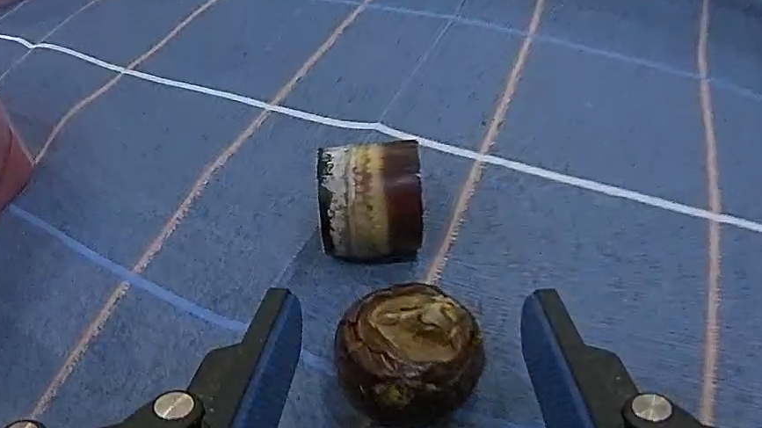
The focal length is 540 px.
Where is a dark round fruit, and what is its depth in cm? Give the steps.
Position in the image: (409, 351)
Endpoints: (336, 368), (483, 343)
Apparent size = √((483 - 336)² + (368 - 343)²) = 149 px
True size ≈ 3.6 cm
Distance from the camera = focal length × true size / apparent size = 540 × 3.6 / 149 = 13.0 cm
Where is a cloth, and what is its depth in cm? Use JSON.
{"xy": [745, 137], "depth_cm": 20.2}
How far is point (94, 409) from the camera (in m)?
0.124
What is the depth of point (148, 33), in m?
0.268
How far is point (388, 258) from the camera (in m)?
0.165
